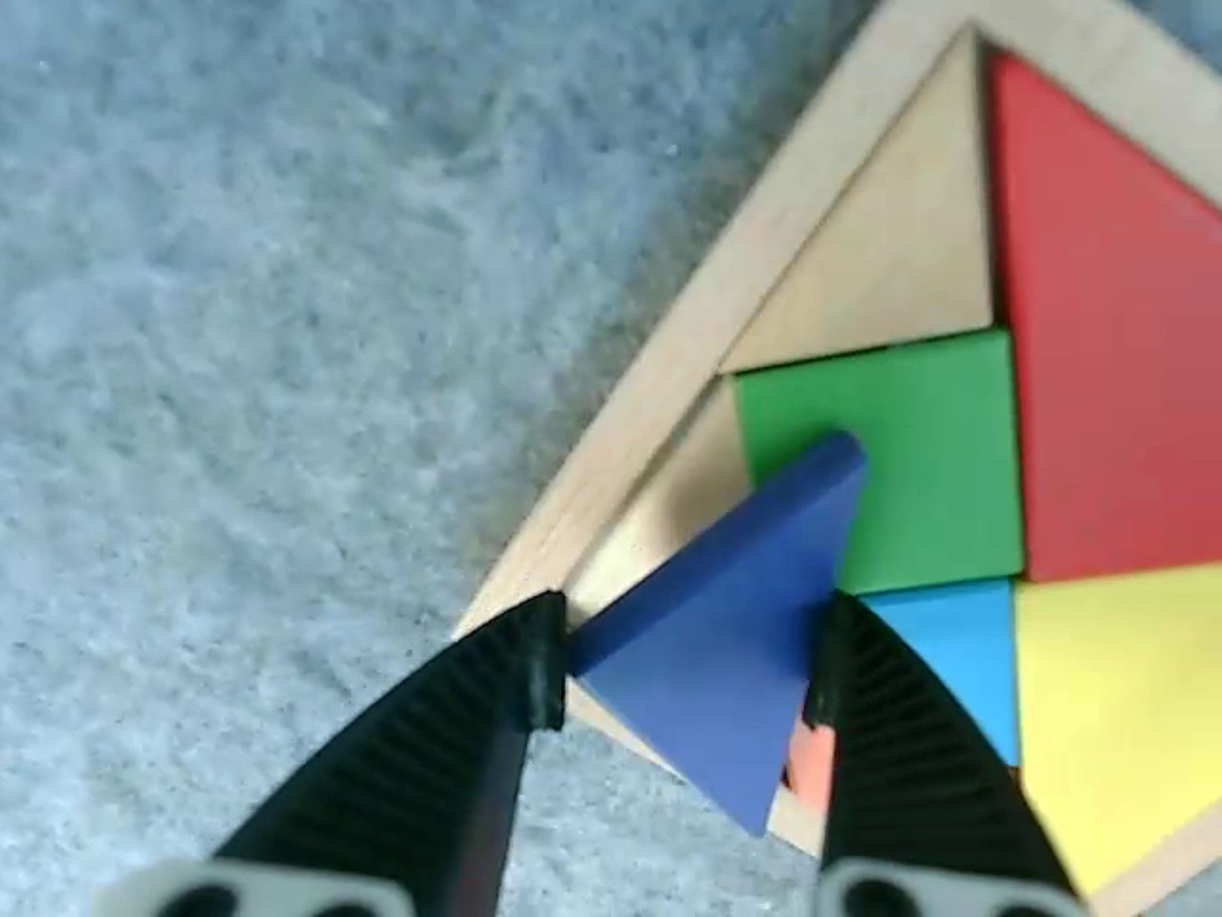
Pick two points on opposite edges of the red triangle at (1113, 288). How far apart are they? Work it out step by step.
Physical size ~ 6.2 cm
Opposite edges: (1099, 120), (1138, 568)
Size in pixels = sqrt((1138 - 1099)**2 + (568 - 120)**2) = 450 px
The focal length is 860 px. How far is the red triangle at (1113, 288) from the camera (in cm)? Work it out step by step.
Depth = focal length * physical size / size in pixels = 860 * 6.2 / 450 = 11.8 cm
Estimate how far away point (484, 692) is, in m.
0.102
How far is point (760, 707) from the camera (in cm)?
11.9
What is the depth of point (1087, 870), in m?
0.149
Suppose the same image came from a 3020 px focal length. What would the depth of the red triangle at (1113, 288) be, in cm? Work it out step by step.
Depth = focal length * physical size / size in pixels = 3020 * 6.2 / 450 = 41.6 cm
